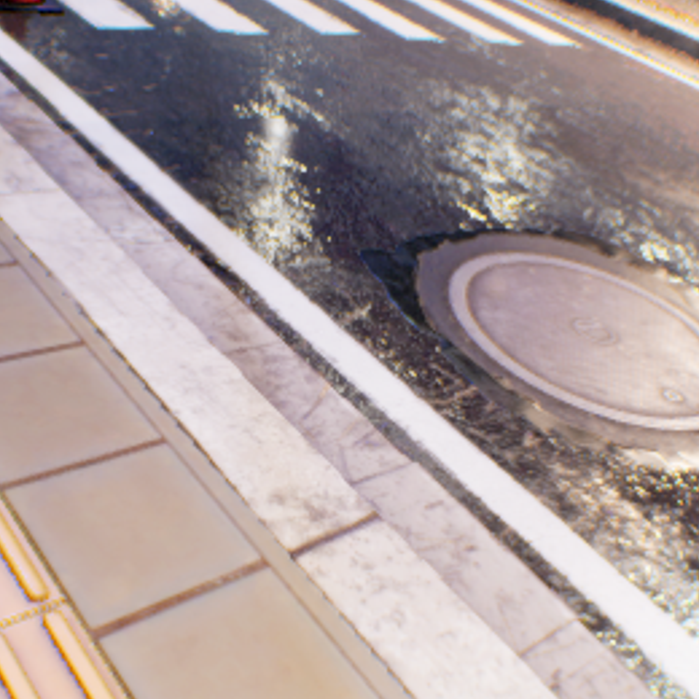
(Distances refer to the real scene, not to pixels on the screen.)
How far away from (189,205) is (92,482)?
5.44ft

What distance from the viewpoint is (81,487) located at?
1.50 metres

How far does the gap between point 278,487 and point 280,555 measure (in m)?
0.17

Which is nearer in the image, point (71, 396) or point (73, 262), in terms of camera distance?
point (71, 396)

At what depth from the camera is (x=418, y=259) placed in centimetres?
311

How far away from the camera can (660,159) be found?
492 centimetres

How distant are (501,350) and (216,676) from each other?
5.51 feet

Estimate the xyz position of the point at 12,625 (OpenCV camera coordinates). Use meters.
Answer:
(-0.50, 0.41, 1.23)

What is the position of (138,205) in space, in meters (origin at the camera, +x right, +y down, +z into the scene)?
(-0.70, -0.47, 2.89)

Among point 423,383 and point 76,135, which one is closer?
point 423,383

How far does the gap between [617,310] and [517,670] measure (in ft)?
6.60

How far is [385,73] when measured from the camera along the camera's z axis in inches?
196

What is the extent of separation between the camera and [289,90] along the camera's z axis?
14.1ft

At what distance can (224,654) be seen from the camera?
4.22 feet

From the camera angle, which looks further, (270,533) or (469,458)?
(469,458)

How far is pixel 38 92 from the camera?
3496 mm

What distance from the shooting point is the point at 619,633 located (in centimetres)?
183

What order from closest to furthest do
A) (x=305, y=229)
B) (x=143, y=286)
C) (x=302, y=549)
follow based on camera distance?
(x=302, y=549) < (x=143, y=286) < (x=305, y=229)

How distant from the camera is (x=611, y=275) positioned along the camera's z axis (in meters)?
3.42

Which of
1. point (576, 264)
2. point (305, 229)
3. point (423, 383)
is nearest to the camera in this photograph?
point (423, 383)

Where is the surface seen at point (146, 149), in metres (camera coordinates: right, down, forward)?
(-0.77, -0.74, 3.31)

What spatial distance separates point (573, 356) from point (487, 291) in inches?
15.8

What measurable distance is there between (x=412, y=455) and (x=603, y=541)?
507 millimetres
